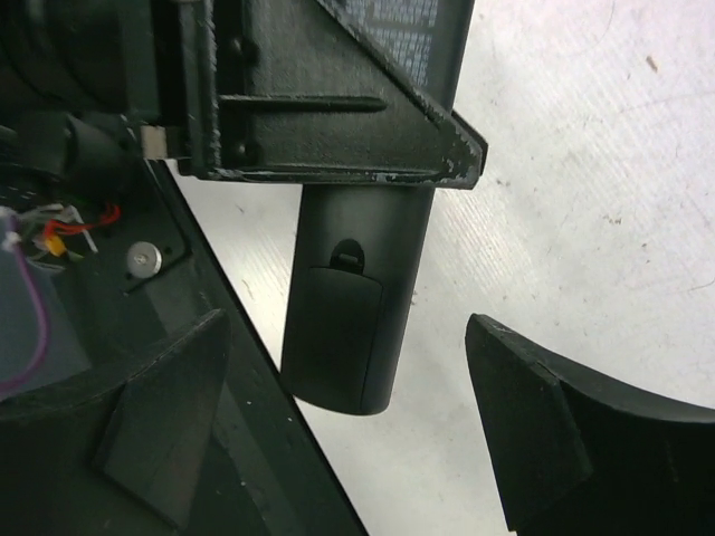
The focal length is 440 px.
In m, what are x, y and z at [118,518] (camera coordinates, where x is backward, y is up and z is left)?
(-0.080, -0.046, 0.043)

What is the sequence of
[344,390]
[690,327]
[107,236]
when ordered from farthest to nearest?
[107,236], [690,327], [344,390]

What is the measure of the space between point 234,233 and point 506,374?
27.8 centimetres

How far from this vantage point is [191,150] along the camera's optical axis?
0.435ft

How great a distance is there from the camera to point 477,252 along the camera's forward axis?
31.7cm

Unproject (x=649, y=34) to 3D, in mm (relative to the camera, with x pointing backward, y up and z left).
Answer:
(-304, 163, -206)

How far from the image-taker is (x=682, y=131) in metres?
0.30

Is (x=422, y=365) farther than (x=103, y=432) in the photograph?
Yes

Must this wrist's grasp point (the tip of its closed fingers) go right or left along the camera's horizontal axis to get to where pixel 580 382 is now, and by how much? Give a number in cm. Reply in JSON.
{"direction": "right", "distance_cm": 4.7}

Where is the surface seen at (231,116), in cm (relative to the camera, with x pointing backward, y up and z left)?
(-13.3, 4.5, 3.7)

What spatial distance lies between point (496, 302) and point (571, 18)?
0.693 feet

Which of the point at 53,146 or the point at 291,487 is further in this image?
the point at 291,487

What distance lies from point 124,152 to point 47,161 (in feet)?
0.32

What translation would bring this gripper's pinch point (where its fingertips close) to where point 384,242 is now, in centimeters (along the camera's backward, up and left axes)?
(0.0, 2.7, -1.3)

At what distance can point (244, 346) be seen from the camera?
34.3 centimetres

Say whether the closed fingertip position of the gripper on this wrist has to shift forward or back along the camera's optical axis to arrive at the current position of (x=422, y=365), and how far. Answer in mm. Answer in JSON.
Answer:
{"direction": "forward", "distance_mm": 170}

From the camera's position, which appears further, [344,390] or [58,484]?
[344,390]

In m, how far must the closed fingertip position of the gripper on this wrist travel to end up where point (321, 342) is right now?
0.02

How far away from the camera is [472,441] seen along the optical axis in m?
0.31

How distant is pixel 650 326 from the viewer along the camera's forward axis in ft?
0.97

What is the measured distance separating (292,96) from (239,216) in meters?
0.23

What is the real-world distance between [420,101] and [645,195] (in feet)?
0.81

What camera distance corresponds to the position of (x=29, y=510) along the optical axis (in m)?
0.06

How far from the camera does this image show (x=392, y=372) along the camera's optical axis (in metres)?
0.17

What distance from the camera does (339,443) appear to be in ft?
1.07

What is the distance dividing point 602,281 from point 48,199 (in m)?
0.38

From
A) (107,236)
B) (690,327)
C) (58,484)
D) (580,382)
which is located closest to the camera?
(58,484)
